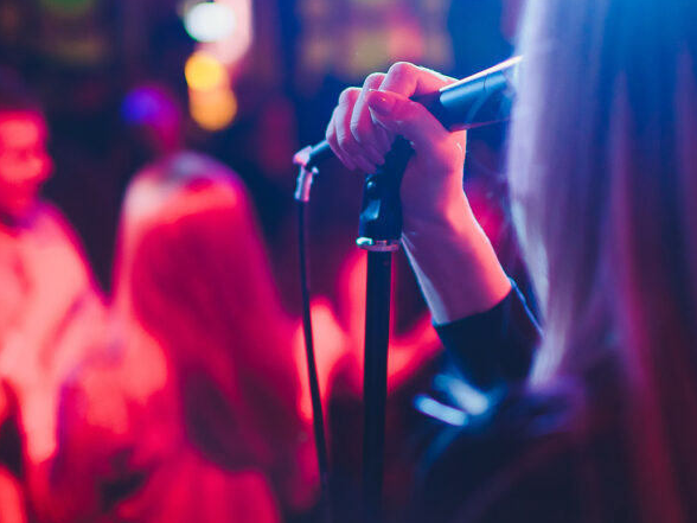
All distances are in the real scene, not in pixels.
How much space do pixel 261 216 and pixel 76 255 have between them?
724 mm

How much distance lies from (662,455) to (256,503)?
2611 mm

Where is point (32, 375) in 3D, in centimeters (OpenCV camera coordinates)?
(-111, 40, 254)

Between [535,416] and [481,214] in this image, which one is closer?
[535,416]

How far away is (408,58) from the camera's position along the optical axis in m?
3.12

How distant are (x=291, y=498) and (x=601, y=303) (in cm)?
266

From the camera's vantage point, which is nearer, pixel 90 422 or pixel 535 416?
pixel 535 416

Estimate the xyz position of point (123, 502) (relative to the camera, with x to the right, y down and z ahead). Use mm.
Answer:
(-828, 890, 2630)

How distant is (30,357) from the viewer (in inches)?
99.9

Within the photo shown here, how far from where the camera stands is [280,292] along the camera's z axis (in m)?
2.96

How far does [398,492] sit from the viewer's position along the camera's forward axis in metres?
2.91

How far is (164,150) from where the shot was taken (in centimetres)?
287

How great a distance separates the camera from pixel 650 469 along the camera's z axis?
0.40 meters

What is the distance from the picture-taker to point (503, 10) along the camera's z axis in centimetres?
295

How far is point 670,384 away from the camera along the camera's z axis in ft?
1.33

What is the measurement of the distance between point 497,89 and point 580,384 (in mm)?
318

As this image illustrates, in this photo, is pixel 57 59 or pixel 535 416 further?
pixel 57 59

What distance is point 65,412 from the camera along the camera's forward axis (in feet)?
8.50

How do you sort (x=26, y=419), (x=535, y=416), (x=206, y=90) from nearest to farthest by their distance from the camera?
1. (x=535, y=416)
2. (x=26, y=419)
3. (x=206, y=90)

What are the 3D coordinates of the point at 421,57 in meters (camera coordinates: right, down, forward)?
(0.33, -0.90, 3.15)

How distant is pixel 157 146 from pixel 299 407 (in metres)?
1.20

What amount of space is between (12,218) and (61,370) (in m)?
0.57

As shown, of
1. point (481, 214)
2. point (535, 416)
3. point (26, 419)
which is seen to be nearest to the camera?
point (535, 416)
